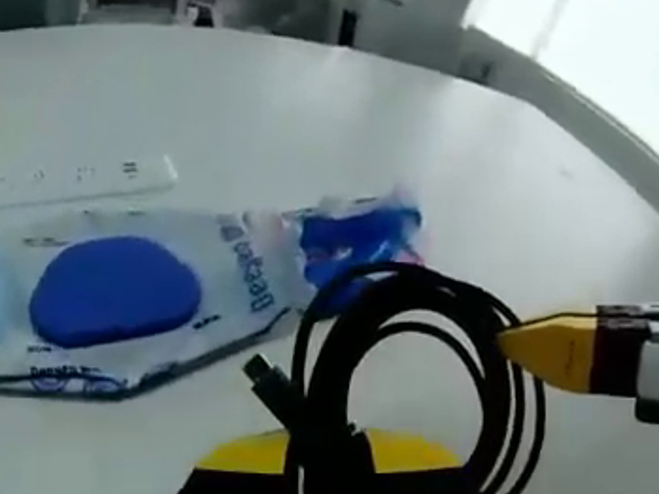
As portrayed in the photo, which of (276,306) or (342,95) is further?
(342,95)

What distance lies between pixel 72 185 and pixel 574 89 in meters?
2.46

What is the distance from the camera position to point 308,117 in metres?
0.51

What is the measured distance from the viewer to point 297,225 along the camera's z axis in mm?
289

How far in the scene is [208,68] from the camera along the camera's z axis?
1.821 ft

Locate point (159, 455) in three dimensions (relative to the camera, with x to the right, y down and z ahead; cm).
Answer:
(-8.9, 10.8, 17.5)

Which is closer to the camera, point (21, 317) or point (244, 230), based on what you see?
point (21, 317)

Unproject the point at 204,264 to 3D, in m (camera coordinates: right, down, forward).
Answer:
(-0.087, 0.013, 0.271)

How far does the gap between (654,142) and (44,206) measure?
233.5cm

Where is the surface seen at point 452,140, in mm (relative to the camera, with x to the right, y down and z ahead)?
(194, -170, 601)

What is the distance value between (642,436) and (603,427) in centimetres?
6.4

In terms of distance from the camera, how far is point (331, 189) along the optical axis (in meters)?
0.40

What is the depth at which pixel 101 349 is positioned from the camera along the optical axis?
0.20m

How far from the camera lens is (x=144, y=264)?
24.5cm

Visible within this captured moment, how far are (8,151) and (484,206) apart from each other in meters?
0.54

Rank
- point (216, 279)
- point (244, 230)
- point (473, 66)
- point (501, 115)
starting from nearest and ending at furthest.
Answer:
point (216, 279)
point (244, 230)
point (501, 115)
point (473, 66)

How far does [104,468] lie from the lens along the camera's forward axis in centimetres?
15.9

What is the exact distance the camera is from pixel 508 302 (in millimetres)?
345

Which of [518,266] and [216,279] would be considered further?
[518,266]

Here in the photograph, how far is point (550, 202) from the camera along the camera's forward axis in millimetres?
556

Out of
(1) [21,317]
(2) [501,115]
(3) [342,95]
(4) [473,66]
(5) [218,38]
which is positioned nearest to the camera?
(1) [21,317]

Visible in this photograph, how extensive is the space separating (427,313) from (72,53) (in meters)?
0.65

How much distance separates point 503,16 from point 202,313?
9.508 feet
